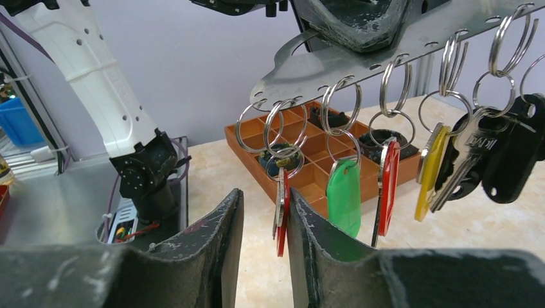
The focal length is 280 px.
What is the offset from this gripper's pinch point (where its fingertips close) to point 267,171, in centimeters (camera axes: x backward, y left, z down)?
(-31.3, 0.4, 0.6)

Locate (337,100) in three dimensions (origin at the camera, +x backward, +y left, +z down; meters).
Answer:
(-0.796, -0.184, -0.159)

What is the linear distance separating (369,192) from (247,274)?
237 mm

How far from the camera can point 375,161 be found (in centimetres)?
48.9

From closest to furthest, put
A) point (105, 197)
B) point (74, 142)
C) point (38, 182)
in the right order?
point (105, 197) < point (38, 182) < point (74, 142)

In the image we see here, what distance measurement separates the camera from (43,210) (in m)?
0.547

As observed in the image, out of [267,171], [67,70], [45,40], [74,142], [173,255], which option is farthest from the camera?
[74,142]

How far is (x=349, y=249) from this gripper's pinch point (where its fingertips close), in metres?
0.080

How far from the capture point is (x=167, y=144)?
43.7 centimetres

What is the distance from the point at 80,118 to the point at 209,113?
30.7 centimetres

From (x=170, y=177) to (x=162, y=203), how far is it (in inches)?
5.57

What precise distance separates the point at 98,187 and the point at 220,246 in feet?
2.063

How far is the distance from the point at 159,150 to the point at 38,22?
0.669ft

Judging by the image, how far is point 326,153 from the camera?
23.03 inches

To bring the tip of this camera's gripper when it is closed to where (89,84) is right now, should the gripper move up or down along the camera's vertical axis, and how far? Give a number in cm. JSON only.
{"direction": "up", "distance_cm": 11.1}

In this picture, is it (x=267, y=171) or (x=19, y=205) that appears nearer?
(x=267, y=171)

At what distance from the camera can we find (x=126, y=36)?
0.604m

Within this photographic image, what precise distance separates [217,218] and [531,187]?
1.867 ft

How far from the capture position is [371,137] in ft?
1.636

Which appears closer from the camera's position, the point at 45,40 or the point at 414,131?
the point at 45,40

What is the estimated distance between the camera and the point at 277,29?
0.674 meters

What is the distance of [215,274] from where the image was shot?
0.068m

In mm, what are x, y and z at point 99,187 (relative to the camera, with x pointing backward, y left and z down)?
(-591, 371, 68)

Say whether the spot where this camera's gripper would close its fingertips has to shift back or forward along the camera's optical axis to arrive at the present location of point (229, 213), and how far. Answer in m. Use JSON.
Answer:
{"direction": "back", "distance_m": 0.045}

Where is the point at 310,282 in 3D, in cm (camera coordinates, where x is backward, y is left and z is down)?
(-6.6, -0.9, 3.0)

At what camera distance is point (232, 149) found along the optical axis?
0.670 meters

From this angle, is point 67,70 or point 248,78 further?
point 248,78
